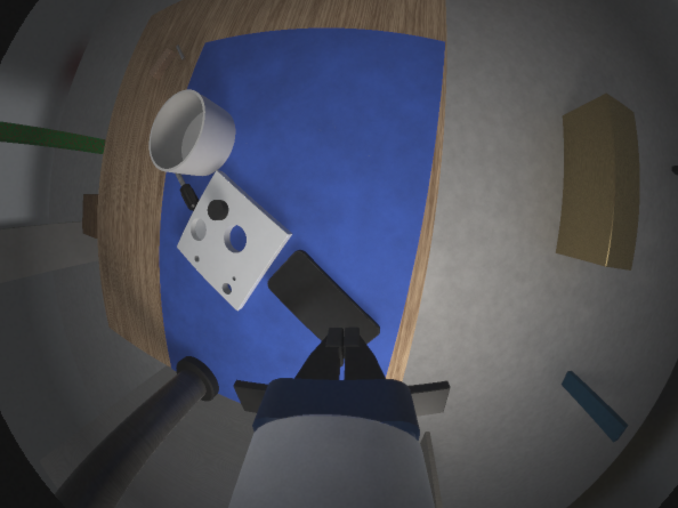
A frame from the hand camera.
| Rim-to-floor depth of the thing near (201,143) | 6 centimetres |
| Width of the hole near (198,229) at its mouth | 3 centimetres |
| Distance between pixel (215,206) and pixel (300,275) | 14 centimetres |
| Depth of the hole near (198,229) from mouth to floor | 1 centimetre |
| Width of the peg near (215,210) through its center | 3 centimetres |
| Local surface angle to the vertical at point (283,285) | 90 deg |
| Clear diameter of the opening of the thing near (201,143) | 10 centimetres |
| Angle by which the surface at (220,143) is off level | 88 deg |
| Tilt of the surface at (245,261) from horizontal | 0 deg |
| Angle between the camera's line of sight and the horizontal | 76 deg |
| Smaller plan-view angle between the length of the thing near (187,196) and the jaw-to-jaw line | 54 deg |
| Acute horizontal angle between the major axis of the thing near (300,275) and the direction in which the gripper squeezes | 47 deg |
